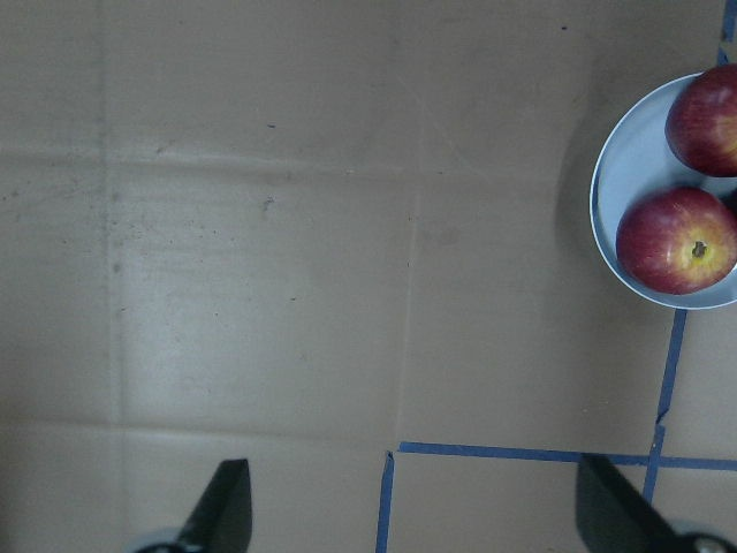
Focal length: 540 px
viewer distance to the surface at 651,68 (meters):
0.418
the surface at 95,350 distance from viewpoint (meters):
0.461
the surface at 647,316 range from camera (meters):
0.456
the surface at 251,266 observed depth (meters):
0.448
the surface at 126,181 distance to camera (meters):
0.435
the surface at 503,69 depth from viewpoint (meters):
0.419
